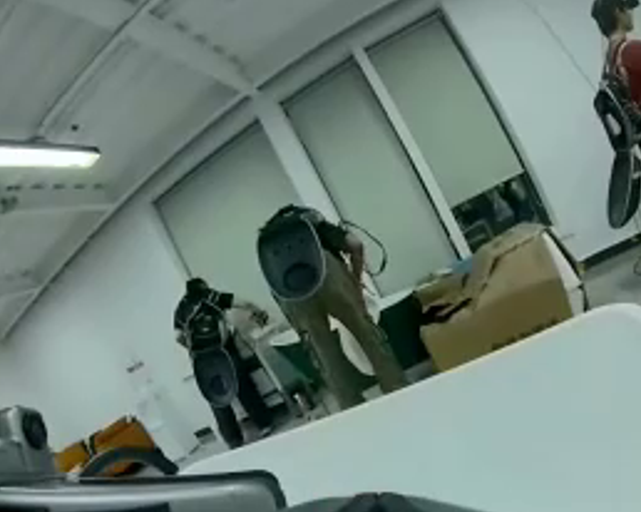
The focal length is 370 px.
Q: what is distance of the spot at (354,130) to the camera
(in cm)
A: Its depth is about 350.6 centimetres.
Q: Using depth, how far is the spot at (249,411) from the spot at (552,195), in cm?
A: It's about 335.6 centimetres.
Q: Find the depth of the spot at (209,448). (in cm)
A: I'd say 392.1 centimetres.
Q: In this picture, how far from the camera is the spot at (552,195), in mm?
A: It's 2886 millimetres away.
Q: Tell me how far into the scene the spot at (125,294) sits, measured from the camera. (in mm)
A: Looks like 4400 millimetres.
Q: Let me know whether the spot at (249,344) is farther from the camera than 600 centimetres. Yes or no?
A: No
